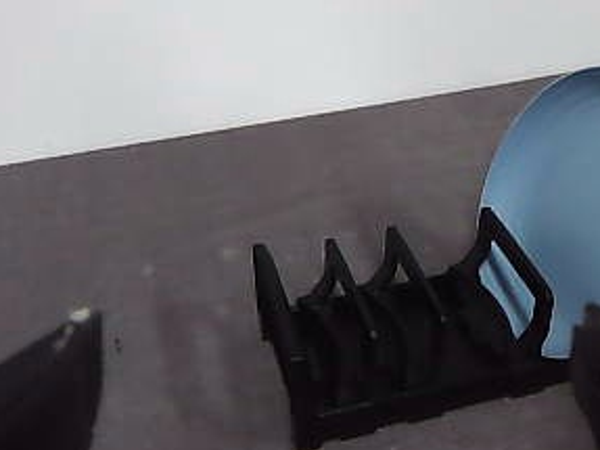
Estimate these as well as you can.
Q1. Is the camera closer to the surface at x=573, y=208 than to the surface at x=354, y=105? Reply YES or NO.
A1. YES

Q2. Depth of the rack at x=387, y=346 from the viewer? I need it in millimeters.
A2. 653 mm

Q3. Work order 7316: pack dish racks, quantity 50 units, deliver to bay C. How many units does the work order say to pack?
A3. 50 units

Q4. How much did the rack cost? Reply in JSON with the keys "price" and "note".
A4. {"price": null, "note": "The photo doesn't show what the rack cost."}

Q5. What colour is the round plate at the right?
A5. The plate is light blue.

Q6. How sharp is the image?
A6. Rather soft and slightly blurry

Q7. Range to the light blue plate at x=590, y=206? I need it in millimeters.
A7. 642 mm

